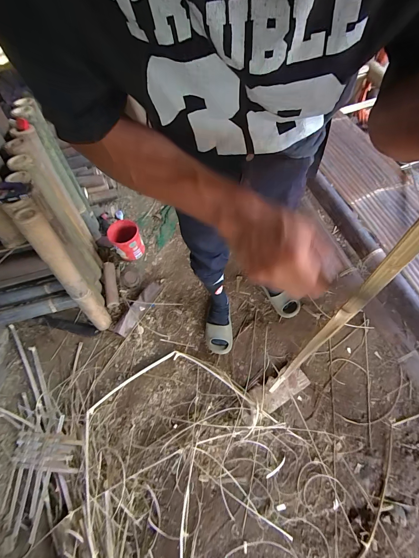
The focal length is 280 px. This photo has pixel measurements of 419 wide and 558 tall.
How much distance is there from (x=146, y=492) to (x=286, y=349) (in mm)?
734

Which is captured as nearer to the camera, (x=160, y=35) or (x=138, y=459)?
(x=160, y=35)

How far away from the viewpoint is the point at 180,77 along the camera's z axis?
28.4 centimetres

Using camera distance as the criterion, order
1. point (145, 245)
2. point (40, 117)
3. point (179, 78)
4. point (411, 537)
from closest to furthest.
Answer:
1. point (179, 78)
2. point (411, 537)
3. point (40, 117)
4. point (145, 245)

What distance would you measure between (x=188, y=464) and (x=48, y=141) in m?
1.32

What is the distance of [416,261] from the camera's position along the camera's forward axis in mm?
883

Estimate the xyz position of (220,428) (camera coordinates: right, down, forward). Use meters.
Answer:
(0.041, 0.569, 1.048)

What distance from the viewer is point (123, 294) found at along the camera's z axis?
4.179ft

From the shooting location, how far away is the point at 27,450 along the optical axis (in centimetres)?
102.3

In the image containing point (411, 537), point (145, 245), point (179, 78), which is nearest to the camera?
point (179, 78)

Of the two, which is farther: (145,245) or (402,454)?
(145,245)

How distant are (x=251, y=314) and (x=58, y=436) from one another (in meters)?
0.88

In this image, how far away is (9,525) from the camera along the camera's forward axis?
931 mm

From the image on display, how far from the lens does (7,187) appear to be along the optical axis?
0.83 meters

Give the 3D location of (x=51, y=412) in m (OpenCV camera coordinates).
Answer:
(-0.611, 0.517, 1.066)

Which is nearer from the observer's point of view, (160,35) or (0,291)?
(160,35)

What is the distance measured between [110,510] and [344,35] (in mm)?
1272

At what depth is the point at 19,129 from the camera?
0.95 meters

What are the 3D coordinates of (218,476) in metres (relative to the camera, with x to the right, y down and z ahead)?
(0.034, 0.700, 0.972)

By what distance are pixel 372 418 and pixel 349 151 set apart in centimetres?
102.9

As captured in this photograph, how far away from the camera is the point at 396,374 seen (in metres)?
1.07

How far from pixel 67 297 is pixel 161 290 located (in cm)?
38.7

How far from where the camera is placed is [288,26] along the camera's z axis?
20.7 cm
